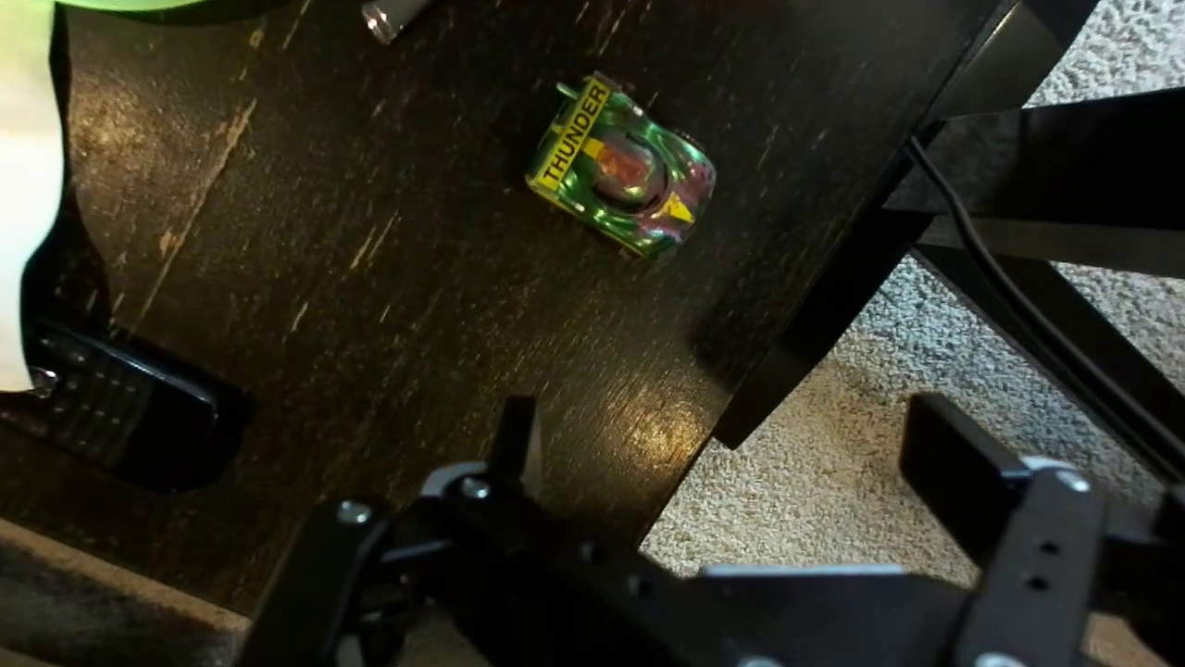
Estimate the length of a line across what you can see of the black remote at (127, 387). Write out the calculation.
Actual size: about 5.9 cm
Endpoints: (92, 464), (149, 343)
Apparent size = sqrt((149 - 92)^2 + (464 - 343)^2) = 134 px
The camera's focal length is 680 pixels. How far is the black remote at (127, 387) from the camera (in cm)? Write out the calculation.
Distance from the camera = focal length * actual size / apparent size = 680 * 5.9 / 134 = 29.9 cm
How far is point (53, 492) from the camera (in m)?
0.32
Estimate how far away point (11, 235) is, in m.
0.28
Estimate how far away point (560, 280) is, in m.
0.33
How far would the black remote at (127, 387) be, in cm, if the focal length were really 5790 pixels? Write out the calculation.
Distance from the camera = focal length * actual size / apparent size = 5790 * 5.9 / 134 = 254.9 cm
